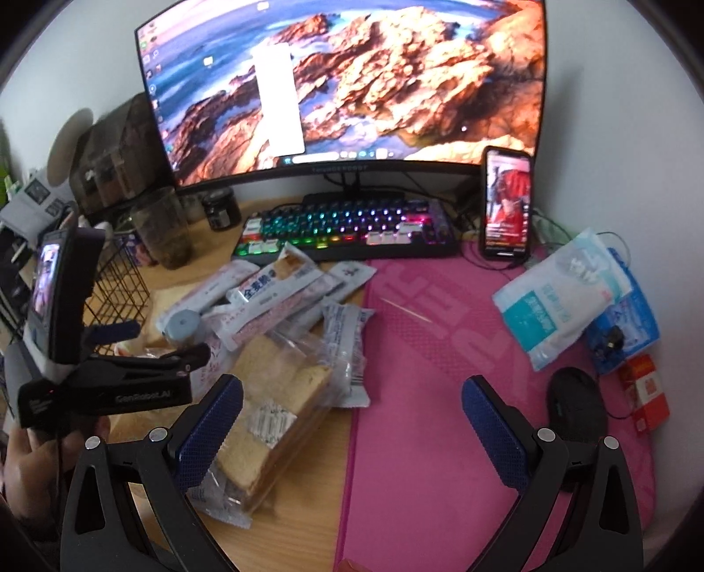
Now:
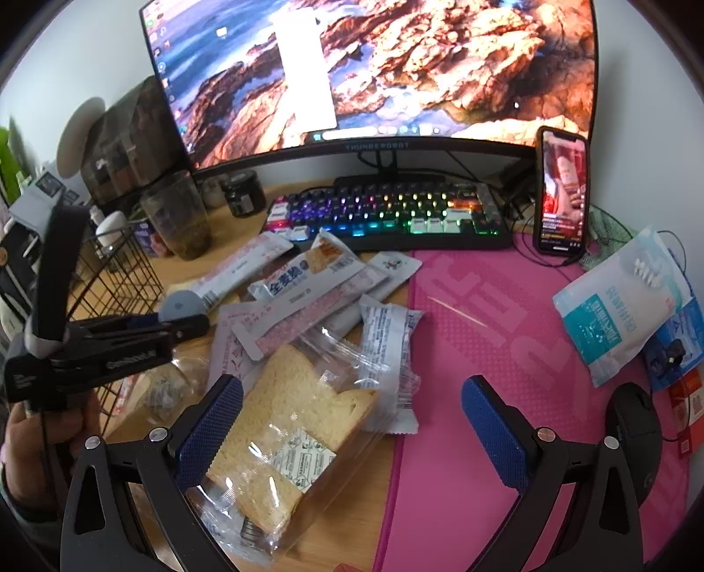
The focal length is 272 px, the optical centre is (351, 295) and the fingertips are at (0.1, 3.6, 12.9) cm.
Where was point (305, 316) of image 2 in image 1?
[272, 314]
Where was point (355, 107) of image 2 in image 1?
[320, 134]
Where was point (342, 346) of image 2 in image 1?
[305, 337]
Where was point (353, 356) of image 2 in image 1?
[313, 344]
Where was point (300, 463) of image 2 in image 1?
[269, 424]
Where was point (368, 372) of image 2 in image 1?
[326, 357]
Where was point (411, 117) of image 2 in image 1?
[369, 143]
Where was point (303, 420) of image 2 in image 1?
[271, 391]
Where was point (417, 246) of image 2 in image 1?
[372, 255]
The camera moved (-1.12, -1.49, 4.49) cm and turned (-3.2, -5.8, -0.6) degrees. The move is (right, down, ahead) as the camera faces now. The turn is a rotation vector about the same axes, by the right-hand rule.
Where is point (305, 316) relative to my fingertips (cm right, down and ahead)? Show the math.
Match in image 1: (272, 314)
Lens distortion: small
Corrected for the turn = (272, 314) rotated by (3.2, 5.8, 0.6) degrees = (301, 298)
Parallax in y = 298 - 316 = -18 px
Pixels from centre = 298 - 295 = 3 px
Depth = (focal length * move down - pixels from centre * move ahead) / parallax = (272 * (-1.49) - 3 * 4.49) / (-18) = (-405.28 - 13.47) / (-18) = -418.75 / (-18) = 23.3 cm
Right of the camera = (x - centre x) * depth / focal length = (305 - 351) * 23.3 / 272 = -3.9 cm
Down from the camera = (y - centre y) * depth / focal length = (316 - 295) * 23.3 / 272 = 1.8 cm
Offset = (right, down, depth) - fingertips = (-3.9, 1.8, 23.3) - (0.1, 3.6, 12.9) = (-4.0, -1.8, 10.4) cm
Between the fingers? no
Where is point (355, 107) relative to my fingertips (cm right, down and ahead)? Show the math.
Match in image 1: (320, 134)
Lens distortion: too large to triangulate
Estimated depth ≈ 24.6 cm
Right of the camera ≈ 0.5 cm
Down from the camera ≈ -20.7 cm
Offset = (right, down, depth) - fingertips = (0.5, -20.7, 24.6) - (0.1, 3.6, 12.9) = (0.4, -24.3, 11.7) cm
Between the fingers? no
